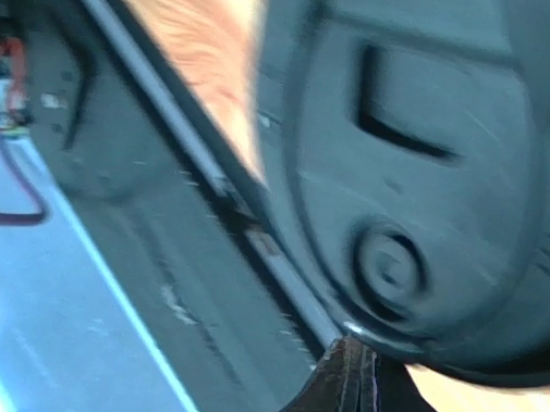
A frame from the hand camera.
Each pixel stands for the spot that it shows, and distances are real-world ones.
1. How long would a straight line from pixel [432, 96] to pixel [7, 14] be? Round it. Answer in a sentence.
It comes to 39 cm.
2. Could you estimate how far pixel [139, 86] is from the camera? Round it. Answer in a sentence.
The camera is 38 cm from pixel [139, 86].
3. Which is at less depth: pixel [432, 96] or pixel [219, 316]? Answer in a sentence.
The closer one is pixel [432, 96].
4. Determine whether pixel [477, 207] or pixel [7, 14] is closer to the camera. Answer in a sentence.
Pretty sure it's pixel [477, 207].
